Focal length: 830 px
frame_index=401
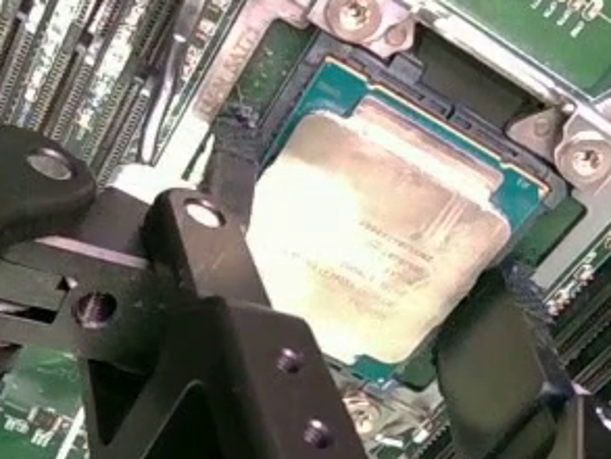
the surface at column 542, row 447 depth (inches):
4
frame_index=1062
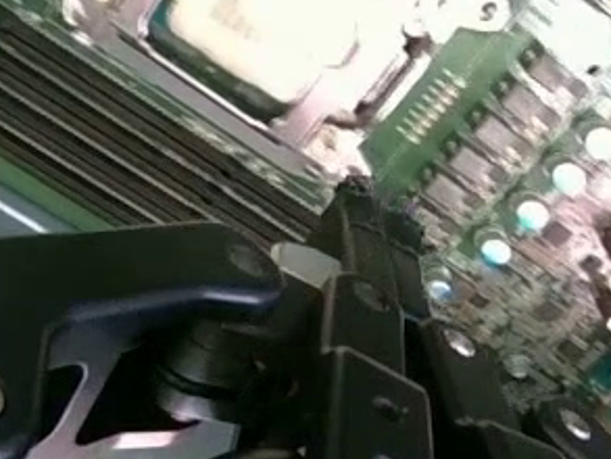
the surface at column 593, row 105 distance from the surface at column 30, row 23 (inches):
6
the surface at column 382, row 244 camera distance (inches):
6
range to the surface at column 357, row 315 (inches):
4
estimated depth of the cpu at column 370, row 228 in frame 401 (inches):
6
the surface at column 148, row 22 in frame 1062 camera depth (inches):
8
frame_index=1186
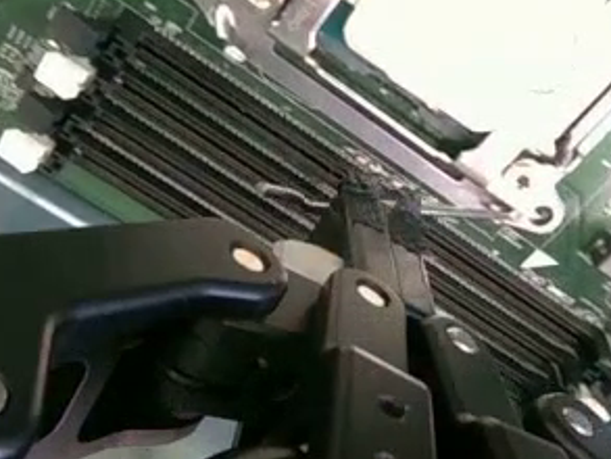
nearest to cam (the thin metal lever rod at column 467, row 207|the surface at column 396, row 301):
surface at column 396, row 301
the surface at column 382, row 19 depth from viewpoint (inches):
7
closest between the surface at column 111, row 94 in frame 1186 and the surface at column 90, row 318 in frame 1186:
surface at column 90, row 318 in frame 1186
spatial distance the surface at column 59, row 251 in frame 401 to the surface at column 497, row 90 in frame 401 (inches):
3
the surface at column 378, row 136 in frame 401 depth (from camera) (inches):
5
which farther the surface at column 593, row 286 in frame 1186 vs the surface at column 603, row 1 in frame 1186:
surface at column 593, row 286 in frame 1186
